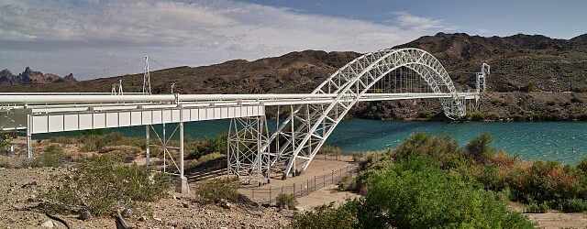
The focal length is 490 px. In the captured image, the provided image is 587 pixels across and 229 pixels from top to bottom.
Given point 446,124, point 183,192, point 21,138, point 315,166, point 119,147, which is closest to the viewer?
point 183,192

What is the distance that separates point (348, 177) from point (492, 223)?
1429 cm

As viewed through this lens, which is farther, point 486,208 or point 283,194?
point 283,194

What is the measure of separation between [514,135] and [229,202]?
47411 millimetres

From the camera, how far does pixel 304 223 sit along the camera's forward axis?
37.5 feet

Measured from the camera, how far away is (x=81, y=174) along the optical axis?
46.0 ft

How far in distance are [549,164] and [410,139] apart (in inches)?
406

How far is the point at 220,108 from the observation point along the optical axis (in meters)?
22.1

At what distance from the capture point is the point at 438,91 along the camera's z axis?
76250 mm

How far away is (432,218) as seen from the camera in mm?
12094

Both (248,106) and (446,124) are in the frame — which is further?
(446,124)

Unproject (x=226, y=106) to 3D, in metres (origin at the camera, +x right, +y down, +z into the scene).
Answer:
(-3.09, -0.36, 22.36)

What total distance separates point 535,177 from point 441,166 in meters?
5.39

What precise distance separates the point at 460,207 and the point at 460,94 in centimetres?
7173

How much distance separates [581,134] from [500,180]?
38.8 meters

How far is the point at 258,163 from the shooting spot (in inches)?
978

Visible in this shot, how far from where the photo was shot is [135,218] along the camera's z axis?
12109 millimetres

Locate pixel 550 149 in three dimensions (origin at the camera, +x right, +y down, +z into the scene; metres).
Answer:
(21.69, 2.98, 41.09)

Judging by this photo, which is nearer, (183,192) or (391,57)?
(183,192)

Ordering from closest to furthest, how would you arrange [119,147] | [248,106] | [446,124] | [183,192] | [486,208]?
[486,208] < [183,192] < [248,106] < [119,147] < [446,124]

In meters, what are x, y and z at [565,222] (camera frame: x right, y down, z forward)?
(9.66, 3.83, 17.31)

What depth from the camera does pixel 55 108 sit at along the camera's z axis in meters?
14.7

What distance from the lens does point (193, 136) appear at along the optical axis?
58.5m
